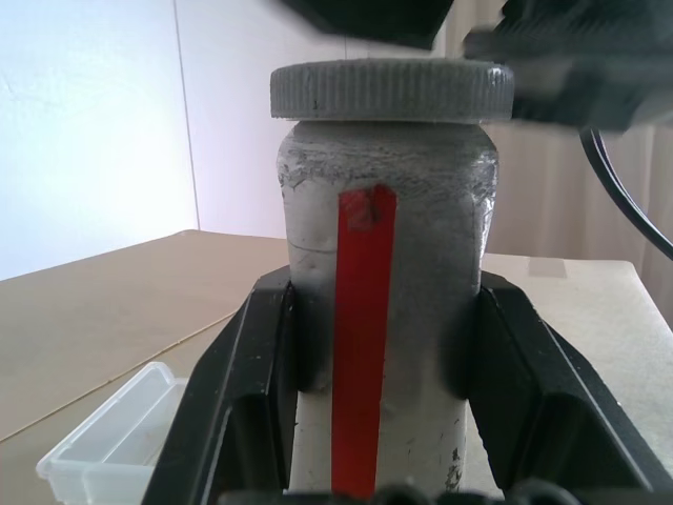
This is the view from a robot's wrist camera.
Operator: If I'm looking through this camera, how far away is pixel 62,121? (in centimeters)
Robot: 67.7 cm
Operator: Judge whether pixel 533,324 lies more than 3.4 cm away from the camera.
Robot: yes
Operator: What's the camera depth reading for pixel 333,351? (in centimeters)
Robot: 7.5 cm
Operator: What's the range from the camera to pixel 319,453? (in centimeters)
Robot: 8.7 cm
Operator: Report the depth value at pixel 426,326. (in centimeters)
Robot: 7.4 cm
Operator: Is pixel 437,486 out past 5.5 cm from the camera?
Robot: yes
